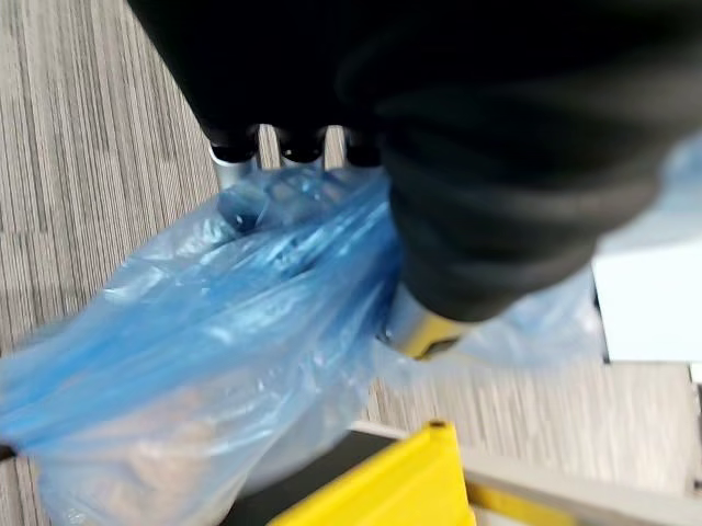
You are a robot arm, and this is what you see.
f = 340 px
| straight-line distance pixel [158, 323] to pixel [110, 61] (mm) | 675 |
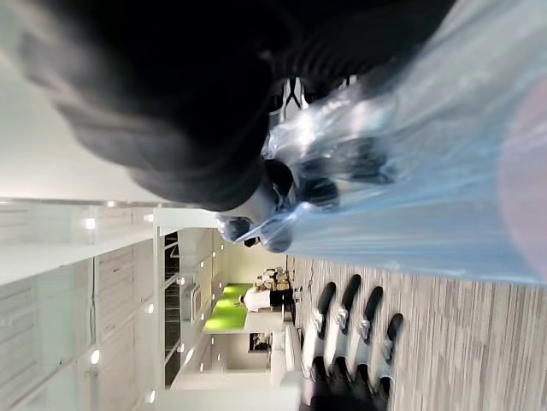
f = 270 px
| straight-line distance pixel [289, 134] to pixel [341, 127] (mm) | 24 |
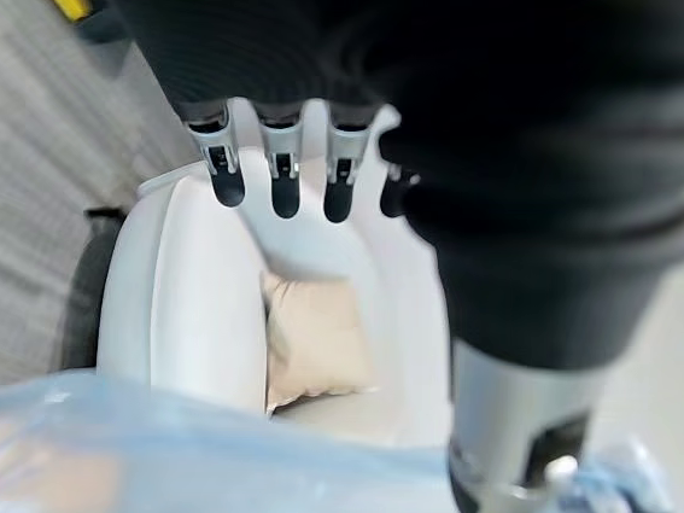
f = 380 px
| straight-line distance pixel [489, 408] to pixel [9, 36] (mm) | 1208 |
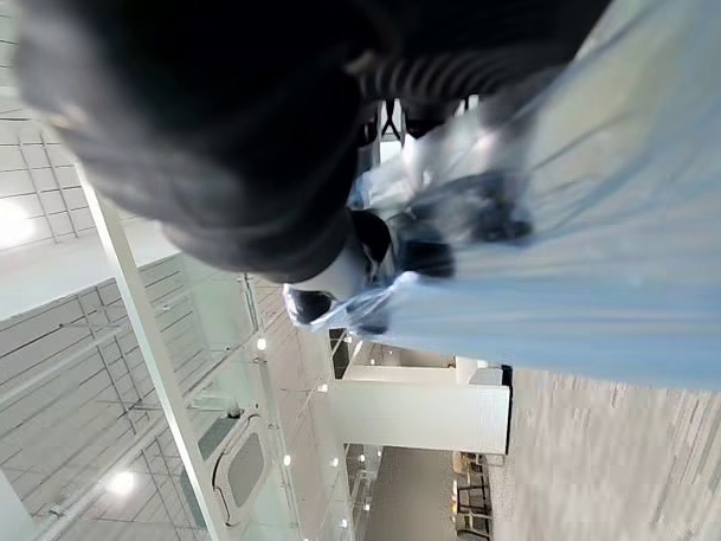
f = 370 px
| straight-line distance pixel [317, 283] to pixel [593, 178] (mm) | 91 |
